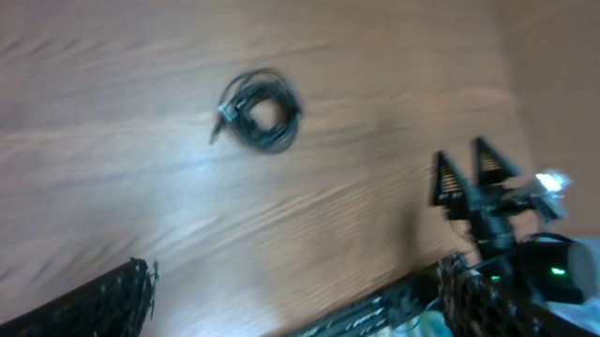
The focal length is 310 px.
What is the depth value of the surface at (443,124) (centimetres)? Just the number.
72.4

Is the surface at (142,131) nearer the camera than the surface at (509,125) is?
yes

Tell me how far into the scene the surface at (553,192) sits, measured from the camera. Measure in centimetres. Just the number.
36.7

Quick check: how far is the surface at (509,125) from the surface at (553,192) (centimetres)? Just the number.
57.1

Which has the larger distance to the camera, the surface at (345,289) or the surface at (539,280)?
surface at (345,289)

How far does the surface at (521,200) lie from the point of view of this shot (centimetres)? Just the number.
38.9

